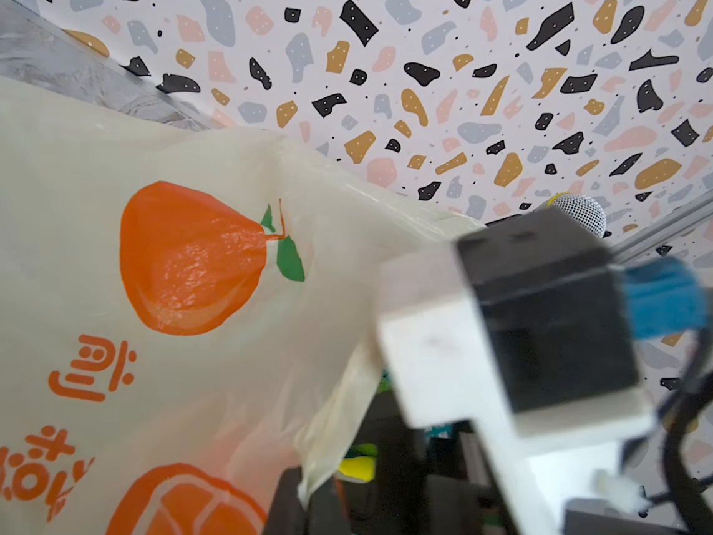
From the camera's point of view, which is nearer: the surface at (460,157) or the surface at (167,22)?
The surface at (167,22) is in front.
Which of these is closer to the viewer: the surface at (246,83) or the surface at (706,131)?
The nearer one is the surface at (246,83).
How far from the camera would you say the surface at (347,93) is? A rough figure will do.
I'd estimate 565 mm.
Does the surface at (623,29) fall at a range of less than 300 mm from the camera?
No
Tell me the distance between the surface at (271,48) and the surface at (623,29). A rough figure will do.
They're about 441 mm apart.
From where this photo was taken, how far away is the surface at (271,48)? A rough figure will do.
About 504 mm from the camera.
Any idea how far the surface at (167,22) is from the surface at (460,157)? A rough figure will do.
That's roughly 446 mm.
